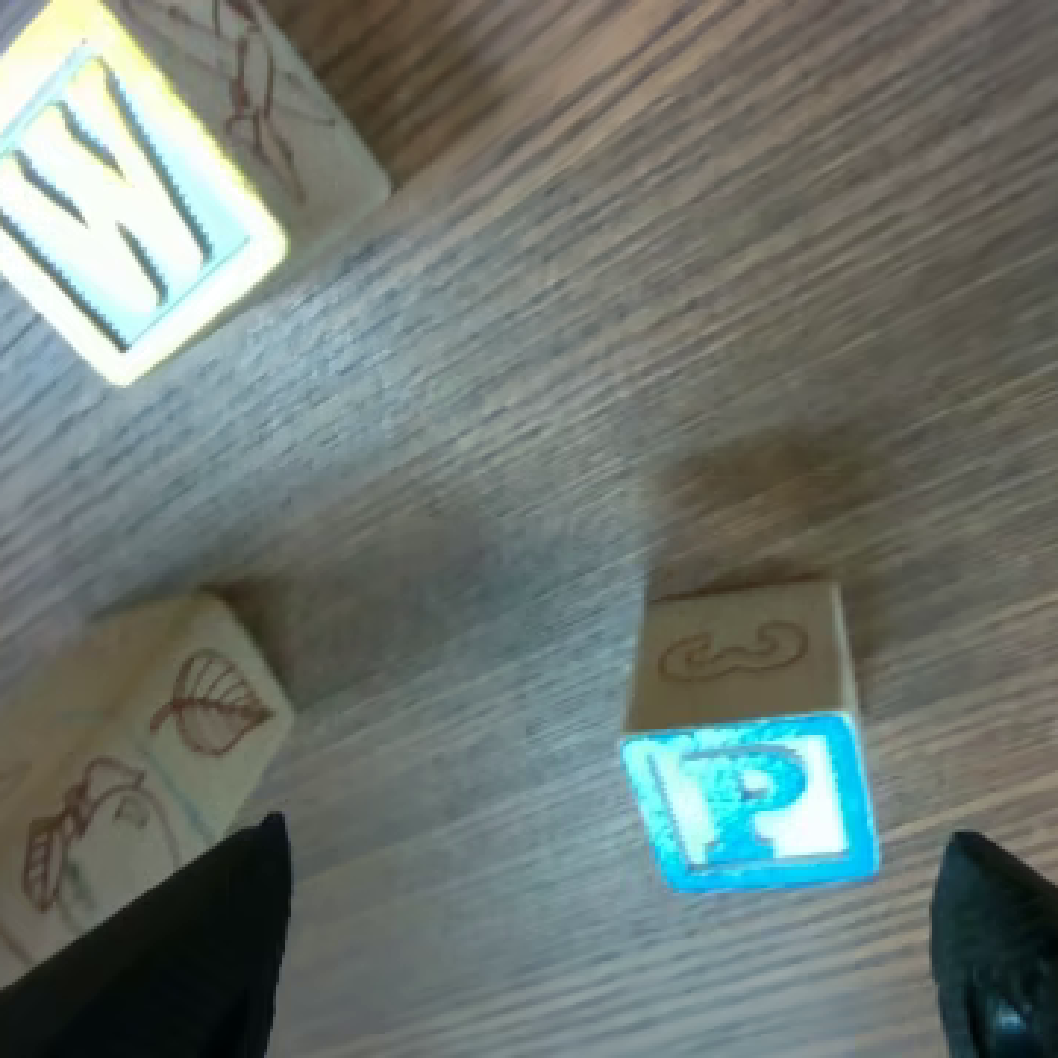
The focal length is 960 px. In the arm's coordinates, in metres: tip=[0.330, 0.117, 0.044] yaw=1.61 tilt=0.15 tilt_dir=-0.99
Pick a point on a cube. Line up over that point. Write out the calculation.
Cube: pixel (742, 747)
Going straight down, the gripper lands at: (651, 626)
Error right in the image ≈ 0.013 m
Error up in the image ≈ -0.006 m
Image right, in the arm's axes = (cos(yaw), sin(yaw)) = (cos(1.61), sin(1.61)) = (-0.039, 0.999)
Image up, in the arm's axes = (-sin(yaw), cos(yaw)) = (-0.999, -0.039)
Move = error right * image right + error up * image up = 0.013 * (-0.039, 0.999) + (-0.006) * (-0.999, -0.039) = (0.005, 0.013) m
Target = tip + move = (0.330, 0.117) + (0.005, 0.013) = (0.335, 0.130) m
Distance to move = sqrt(0.005^2 + 0.013^2) = 0.014 m
Lined up before moving (within 0.02 m)? 0.014 < 0.02, so yes
